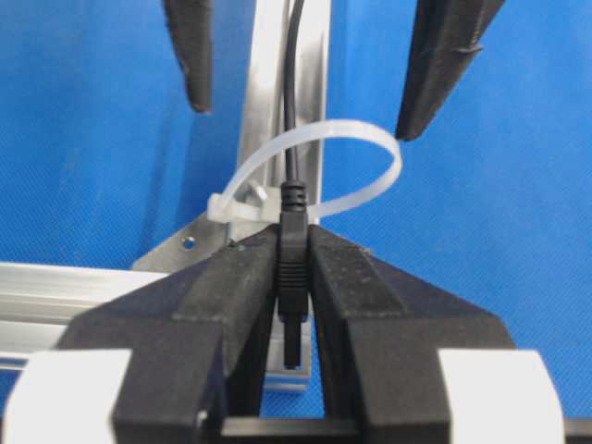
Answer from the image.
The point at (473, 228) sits 22 cm from the camera.
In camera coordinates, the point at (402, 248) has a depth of 22 cm.
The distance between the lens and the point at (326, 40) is 23 cm.
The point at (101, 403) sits 6 cm from the camera.
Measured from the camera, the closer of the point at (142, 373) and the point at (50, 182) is the point at (142, 373).
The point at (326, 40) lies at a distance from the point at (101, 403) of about 20 cm.
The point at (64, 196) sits 22 cm from the camera.
